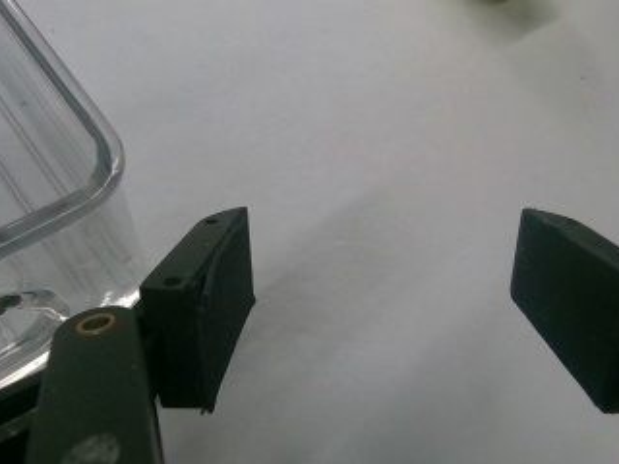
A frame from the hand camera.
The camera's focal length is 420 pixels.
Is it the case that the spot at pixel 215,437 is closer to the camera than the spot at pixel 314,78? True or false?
true
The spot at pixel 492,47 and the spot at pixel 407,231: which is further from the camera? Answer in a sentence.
In terms of distance to the camera, between the spot at pixel 492,47 and the spot at pixel 407,231 the larger belongs to the spot at pixel 492,47.
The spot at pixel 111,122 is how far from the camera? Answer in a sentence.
The distance between the camera and the spot at pixel 111,122 comes out to 15.2 centimetres.
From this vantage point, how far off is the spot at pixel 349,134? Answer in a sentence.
The z-distance from the camera to the spot at pixel 349,134 is 16.8 centimetres.
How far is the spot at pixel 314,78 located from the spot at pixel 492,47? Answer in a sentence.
As the crow flies, the spot at pixel 314,78 to the spot at pixel 492,47 is 10.0 centimetres.
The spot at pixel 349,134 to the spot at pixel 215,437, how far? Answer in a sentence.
As the crow flies, the spot at pixel 349,134 to the spot at pixel 215,437 is 11.7 centimetres.
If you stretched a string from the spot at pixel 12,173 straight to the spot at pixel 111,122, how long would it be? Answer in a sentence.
distance from the spot at pixel 12,173 to the spot at pixel 111,122 is roughly 3.4 centimetres
